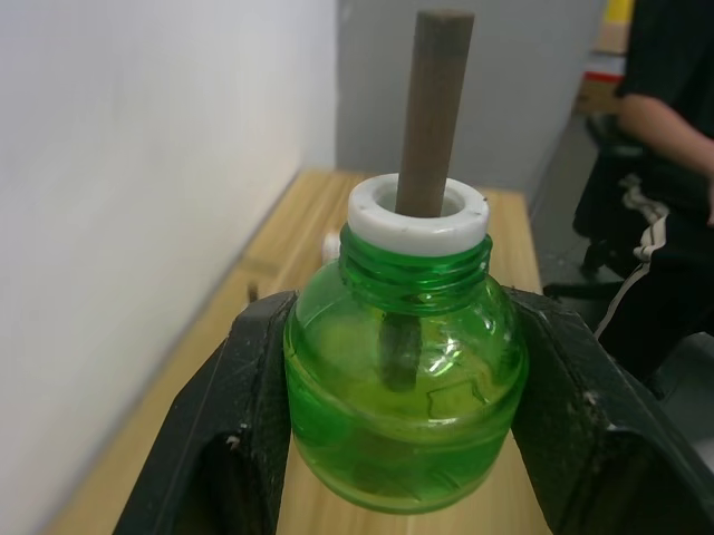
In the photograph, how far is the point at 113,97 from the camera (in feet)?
0.906

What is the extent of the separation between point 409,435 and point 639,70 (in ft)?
3.257

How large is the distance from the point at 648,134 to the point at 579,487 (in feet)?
3.169

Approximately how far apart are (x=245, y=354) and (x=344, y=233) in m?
0.025

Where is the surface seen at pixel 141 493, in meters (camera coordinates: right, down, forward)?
(-0.026, 0.028, 0.053)

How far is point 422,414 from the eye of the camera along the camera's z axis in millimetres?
67

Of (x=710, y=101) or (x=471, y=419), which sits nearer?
(x=471, y=419)

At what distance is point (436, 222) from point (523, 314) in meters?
0.028

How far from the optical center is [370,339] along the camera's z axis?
6.8cm

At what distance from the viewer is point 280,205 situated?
54.3 centimetres

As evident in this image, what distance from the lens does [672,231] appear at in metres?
0.819

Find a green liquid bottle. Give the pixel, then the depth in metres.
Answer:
[406, 378], 0.067 metres

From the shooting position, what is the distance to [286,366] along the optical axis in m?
0.075

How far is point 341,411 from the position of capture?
0.225ft

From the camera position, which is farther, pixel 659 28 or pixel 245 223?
pixel 659 28

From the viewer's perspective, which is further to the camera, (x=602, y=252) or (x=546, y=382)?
(x=602, y=252)

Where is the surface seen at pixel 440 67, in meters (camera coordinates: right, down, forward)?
(0.011, -0.027, 0.059)

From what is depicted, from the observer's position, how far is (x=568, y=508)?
0.064 meters
